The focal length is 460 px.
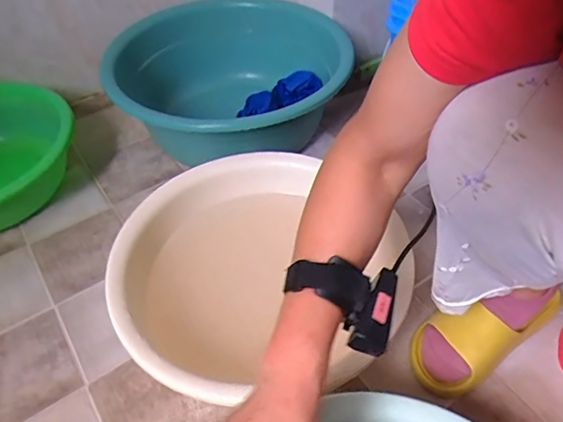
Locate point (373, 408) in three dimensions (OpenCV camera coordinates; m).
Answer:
(0.093, 0.200, 0.467)

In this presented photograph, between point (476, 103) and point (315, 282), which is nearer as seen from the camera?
point (476, 103)

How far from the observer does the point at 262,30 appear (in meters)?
1.073

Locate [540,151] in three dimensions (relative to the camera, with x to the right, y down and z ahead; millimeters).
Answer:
(144, -33, 256)

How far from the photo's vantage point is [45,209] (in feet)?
2.700

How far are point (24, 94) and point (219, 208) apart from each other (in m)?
0.444

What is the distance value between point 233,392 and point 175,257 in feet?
0.914

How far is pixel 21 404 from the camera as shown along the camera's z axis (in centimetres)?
60.7

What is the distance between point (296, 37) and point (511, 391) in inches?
35.56

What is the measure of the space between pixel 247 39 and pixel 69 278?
0.640 meters

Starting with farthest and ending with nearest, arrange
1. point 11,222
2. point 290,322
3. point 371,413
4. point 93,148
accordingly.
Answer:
point 93,148 > point 11,222 > point 371,413 > point 290,322

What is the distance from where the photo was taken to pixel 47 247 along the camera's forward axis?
2.605 ft

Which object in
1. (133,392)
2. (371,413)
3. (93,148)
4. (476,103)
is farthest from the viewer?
(93,148)

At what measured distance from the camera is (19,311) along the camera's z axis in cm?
69.9

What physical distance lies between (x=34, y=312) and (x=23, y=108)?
0.402 m

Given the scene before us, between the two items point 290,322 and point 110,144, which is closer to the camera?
point 290,322

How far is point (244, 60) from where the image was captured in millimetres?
1072

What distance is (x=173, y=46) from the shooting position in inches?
38.84

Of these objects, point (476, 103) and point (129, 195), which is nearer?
point (476, 103)

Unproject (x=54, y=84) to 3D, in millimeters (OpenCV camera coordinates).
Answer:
(-497, -277, 1017)

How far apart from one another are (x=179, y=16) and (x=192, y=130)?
13.49 inches

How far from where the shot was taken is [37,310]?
702mm

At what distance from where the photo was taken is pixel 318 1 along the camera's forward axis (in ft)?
3.186
